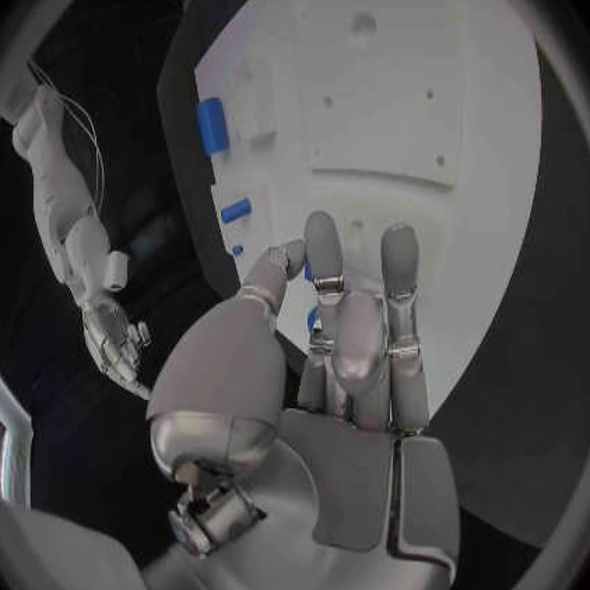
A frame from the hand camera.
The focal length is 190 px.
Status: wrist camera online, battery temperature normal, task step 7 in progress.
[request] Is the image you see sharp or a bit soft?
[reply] A bit soft and grainy
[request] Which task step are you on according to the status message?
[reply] Step 7
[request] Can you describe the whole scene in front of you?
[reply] A grey robotic hand with jointed fingers reaches over a white surface that holds pale panels with holes and several blue pieces. On the left, another robotic arm and hand hangs against a dark background. The view is rounded at the edges, as if through a wide-angle lens.
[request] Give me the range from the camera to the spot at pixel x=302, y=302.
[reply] Approximately 251mm.
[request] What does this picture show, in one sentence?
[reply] It shows a grey robotic hand over a white work surface with blue pieces on it, with a second robotic arm off to the left.
